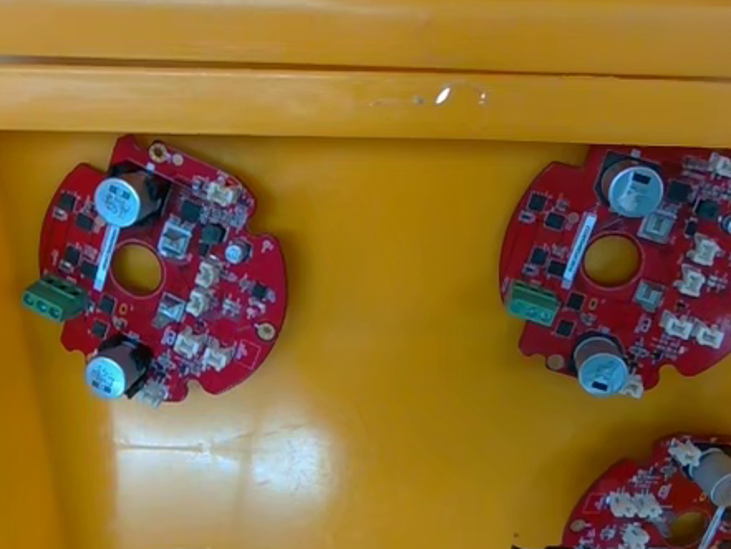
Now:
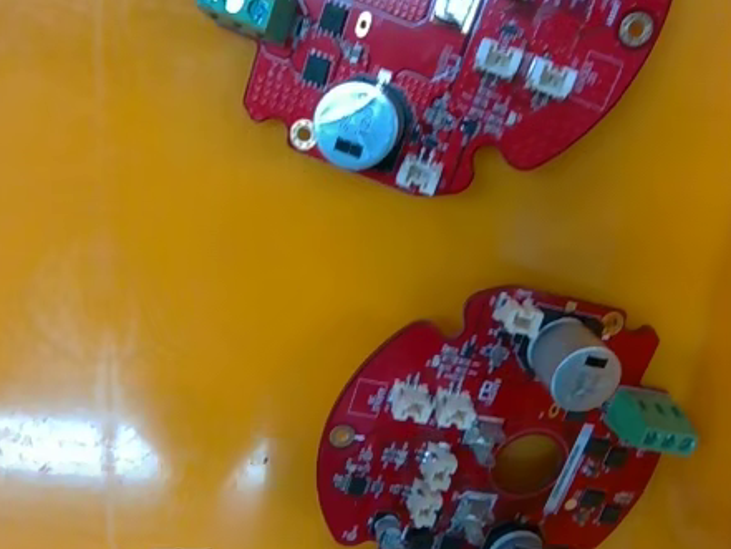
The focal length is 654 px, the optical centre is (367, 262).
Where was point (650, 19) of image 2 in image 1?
out of view
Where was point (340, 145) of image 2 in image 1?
[595, 384]
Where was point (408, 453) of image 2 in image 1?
[616, 530]
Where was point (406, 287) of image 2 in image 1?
[608, 432]
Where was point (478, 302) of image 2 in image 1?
[659, 445]
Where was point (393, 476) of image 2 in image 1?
[606, 544]
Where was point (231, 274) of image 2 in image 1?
[501, 433]
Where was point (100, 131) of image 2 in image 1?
[426, 362]
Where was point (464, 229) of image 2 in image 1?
[645, 397]
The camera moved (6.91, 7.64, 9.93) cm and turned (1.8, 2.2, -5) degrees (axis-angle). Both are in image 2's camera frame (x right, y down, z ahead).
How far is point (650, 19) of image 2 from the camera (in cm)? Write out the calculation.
Match in image 1: out of view, so can't triangulate
Estimated depth ≈ 12.4 cm
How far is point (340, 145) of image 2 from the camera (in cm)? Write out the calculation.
Match in image 1: (595, 384)
Lens distortion: small
With the camera's turn undone = (595, 384) rotated by (-1.8, -2.2, 5) degrees = (556, 422)
Shift in y = 422 − 145 = 277 px
Pixels from centre = 422 − 262 = 160 px
Depth = (focal length × move down − pixels from centre × move ahead) / shift = (654 × 7.64 − 160 × 9.93) / 277 = (4996.56 − 1588.8) / 277 = 3407.76 / 277 = 12.3 cm
